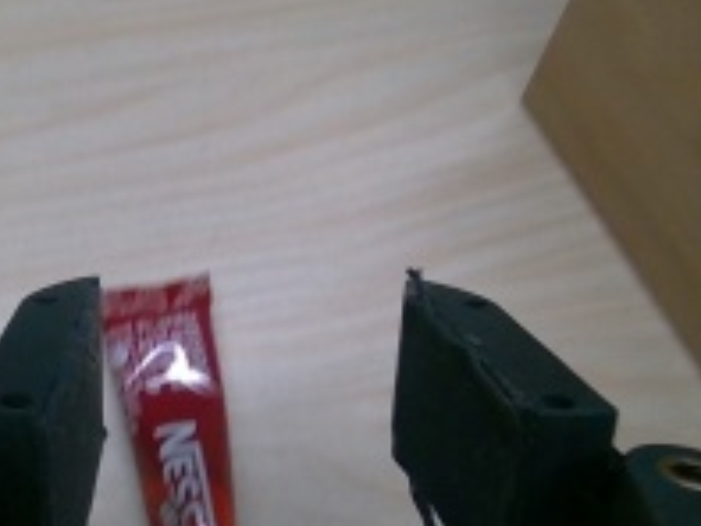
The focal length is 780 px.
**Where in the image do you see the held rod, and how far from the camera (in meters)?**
not in view

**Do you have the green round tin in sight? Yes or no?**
no

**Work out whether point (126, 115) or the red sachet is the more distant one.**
point (126, 115)

